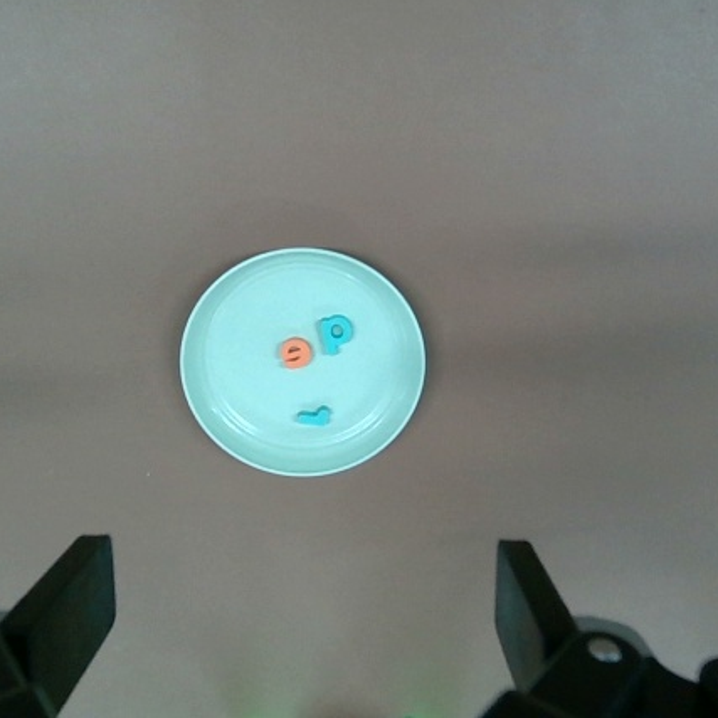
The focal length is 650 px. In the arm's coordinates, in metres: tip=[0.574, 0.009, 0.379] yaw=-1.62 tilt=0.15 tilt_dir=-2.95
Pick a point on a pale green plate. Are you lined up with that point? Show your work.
Pale green plate: pixel (251, 399)
Going straight down, the gripper lands at: (318, 270)
Offset right in the image ≈ -0.060 m
Offset up in the image ≈ -0.112 m
Image right, in the arm's axes = (cos(yaw), sin(yaw)) = (cos(-1.62), sin(-1.62)) = (-0.049, -0.999)
Image up, in the arm's axes = (-sin(yaw), cos(yaw)) = (0.999, -0.049)
Move = offset right * image right + offset up * image up = -0.060 * (-0.049, -0.999) + (-0.112) * (0.999, -0.049) = (-0.109, 0.065) m
New position = tip + move = (0.574, 0.009) + (-0.109, 0.065) = (0.465, 0.074) m
Length of the move = sqrt((-0.109)^2 + 0.065^2) = 0.127 m
Lined up (within 0.02 m)? 0.127 >= 0.02, so no
